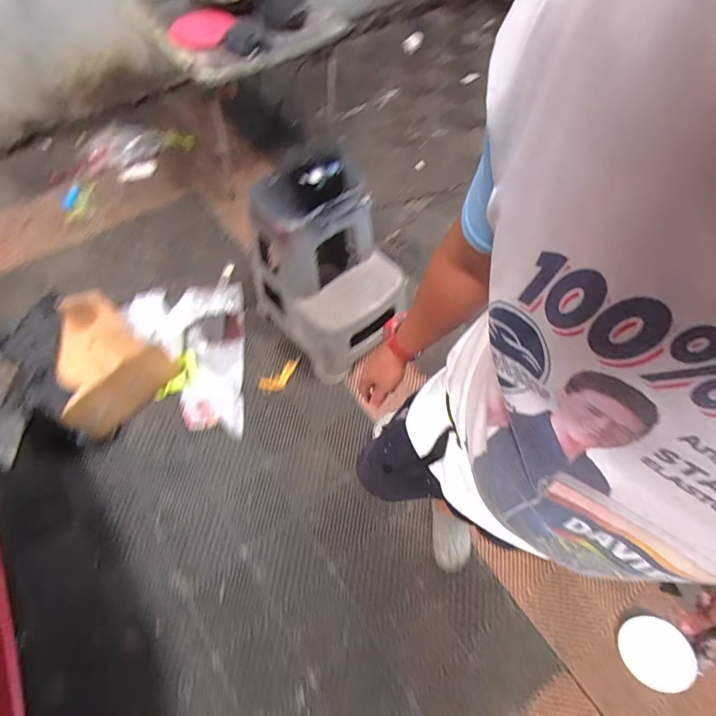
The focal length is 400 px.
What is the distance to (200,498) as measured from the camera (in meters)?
1.35

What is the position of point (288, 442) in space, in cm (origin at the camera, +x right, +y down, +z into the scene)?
(-24.8, 30.3, 143.8)

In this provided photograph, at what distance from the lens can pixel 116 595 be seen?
3.884 feet

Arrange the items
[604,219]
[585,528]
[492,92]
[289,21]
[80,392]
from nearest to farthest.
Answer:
[604,219]
[492,92]
[585,528]
[80,392]
[289,21]

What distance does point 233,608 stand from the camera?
1212 mm

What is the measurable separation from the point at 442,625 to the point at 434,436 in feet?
3.18

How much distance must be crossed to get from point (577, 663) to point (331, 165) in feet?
5.27

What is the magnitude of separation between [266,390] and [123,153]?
1.57 meters

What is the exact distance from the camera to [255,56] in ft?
4.96

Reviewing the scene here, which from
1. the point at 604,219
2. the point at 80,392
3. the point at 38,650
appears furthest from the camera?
the point at 80,392

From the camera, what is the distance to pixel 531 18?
0.672 feet

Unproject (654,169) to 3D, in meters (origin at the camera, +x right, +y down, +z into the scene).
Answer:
(0.134, -0.085, 0.181)

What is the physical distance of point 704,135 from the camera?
164 millimetres

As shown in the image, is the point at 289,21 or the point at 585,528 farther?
the point at 289,21

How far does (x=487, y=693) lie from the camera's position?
3.746 ft

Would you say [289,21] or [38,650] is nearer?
[38,650]

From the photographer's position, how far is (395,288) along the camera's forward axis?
1.40m

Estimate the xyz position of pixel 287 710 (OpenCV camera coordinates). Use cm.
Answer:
(-19.4, 97.5, 111.1)

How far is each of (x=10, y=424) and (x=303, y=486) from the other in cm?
105.3

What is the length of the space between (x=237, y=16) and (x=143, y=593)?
2.08m

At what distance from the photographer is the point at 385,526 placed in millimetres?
1315

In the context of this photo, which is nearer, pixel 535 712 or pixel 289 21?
pixel 535 712

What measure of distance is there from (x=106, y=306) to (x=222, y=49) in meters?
1.04
